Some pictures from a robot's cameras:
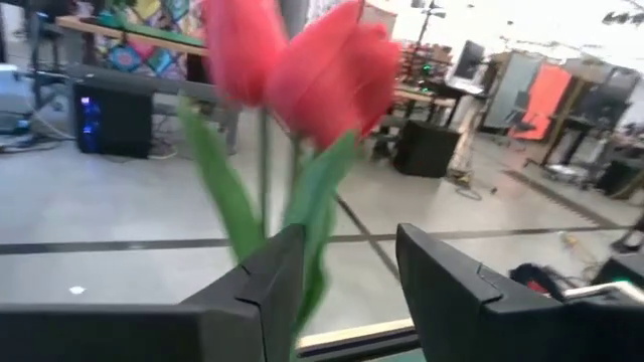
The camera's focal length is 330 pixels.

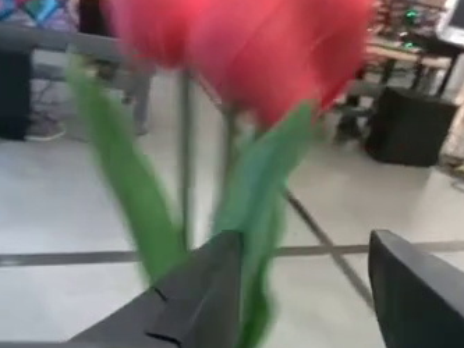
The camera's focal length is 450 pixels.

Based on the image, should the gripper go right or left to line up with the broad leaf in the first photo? Left
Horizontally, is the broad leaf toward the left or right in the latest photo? Left
